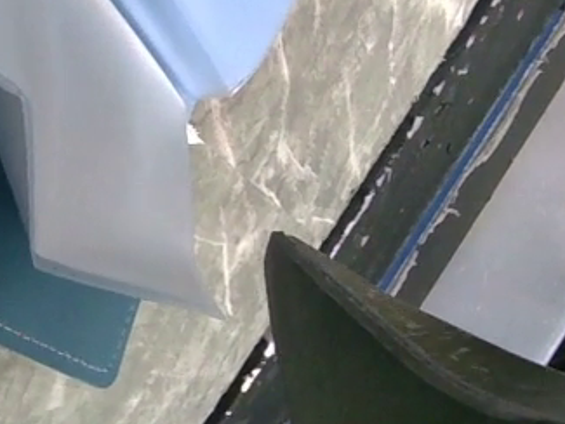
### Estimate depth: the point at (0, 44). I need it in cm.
around 11.0cm

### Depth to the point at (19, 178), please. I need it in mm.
around 119mm

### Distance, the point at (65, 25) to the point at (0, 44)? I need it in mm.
around 21mm

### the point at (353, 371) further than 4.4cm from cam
yes

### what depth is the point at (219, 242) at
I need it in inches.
around 9.7in

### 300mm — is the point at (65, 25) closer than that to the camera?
yes

